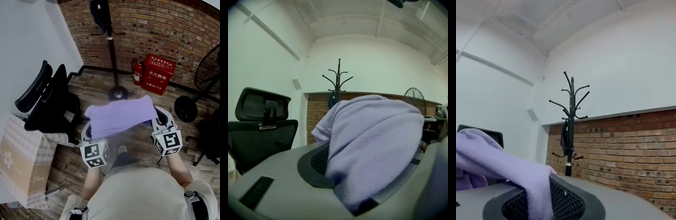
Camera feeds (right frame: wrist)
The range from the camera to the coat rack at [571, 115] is 79.2 cm.
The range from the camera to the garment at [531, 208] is 5.9 cm.
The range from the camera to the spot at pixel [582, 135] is 114.9 cm.
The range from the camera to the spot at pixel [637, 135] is 80.0 cm.
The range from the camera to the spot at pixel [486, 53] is 106.1 cm.
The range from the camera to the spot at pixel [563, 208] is 6.1 cm.
